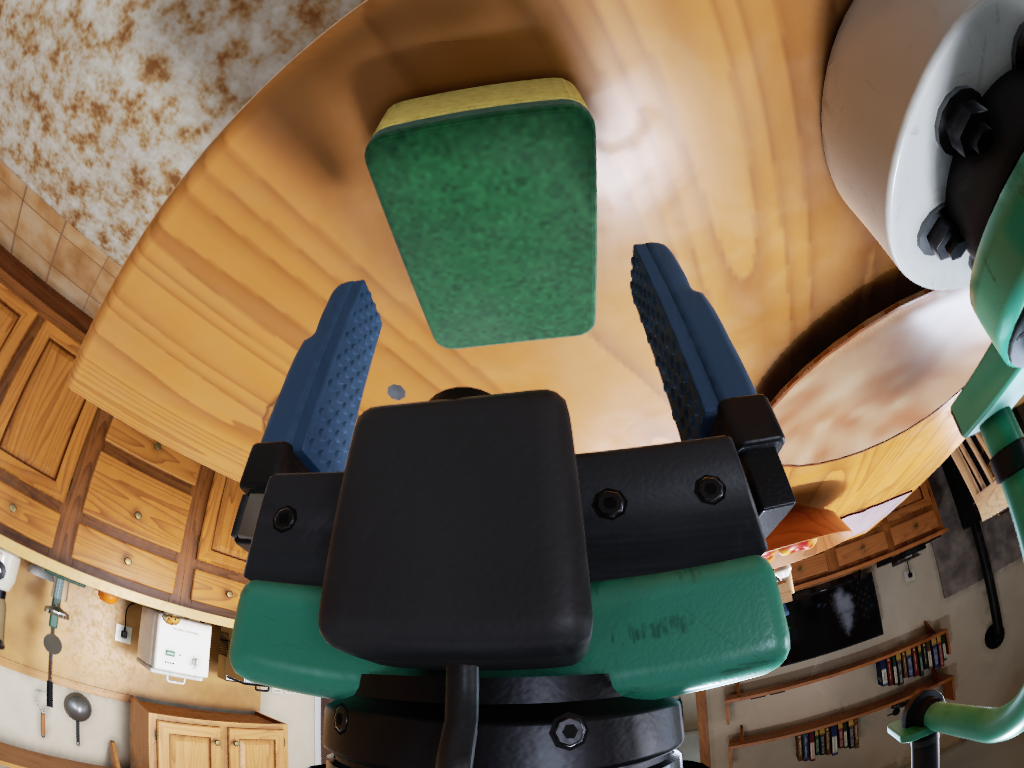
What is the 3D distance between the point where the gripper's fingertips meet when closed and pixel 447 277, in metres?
0.029

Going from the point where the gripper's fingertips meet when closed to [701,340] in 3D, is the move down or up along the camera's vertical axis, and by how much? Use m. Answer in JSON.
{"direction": "down", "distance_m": 0.020}

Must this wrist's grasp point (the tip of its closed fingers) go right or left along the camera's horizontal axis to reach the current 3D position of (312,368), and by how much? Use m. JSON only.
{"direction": "left", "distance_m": 0.043}

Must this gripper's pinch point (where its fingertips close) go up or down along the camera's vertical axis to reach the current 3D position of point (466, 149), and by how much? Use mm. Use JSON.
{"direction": "up", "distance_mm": 34}

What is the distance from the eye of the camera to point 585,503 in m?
0.057

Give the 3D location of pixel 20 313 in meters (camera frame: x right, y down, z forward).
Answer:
(-1.656, -0.237, 0.790)

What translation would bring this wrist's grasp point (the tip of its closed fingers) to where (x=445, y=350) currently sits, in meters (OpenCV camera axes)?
(-0.031, 0.012, 0.104)

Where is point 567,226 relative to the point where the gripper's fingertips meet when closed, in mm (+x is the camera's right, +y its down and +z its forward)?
(21, -20, 6)

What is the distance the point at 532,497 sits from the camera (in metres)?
0.040

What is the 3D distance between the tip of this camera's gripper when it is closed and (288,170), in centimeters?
9.5

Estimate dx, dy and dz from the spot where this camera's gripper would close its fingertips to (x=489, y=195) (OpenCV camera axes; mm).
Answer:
(-3, -26, -4)

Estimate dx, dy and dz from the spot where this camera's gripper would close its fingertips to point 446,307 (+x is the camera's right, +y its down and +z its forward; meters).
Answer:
(-0.020, 0.001, 0.033)

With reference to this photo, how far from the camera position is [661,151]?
138mm

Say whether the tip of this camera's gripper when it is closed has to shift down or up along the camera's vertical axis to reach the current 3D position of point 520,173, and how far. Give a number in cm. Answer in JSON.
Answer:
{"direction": "up", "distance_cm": 3.0}

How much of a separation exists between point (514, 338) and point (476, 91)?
9.4cm

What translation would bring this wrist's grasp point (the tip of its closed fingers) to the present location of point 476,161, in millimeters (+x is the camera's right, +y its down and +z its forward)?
(-6, -32, -14)

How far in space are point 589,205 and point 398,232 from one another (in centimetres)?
5.9

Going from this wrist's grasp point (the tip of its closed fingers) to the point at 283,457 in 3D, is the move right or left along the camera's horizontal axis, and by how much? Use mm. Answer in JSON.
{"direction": "left", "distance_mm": 42}

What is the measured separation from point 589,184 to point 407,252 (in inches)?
2.42

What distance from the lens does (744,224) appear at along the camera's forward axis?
163 mm
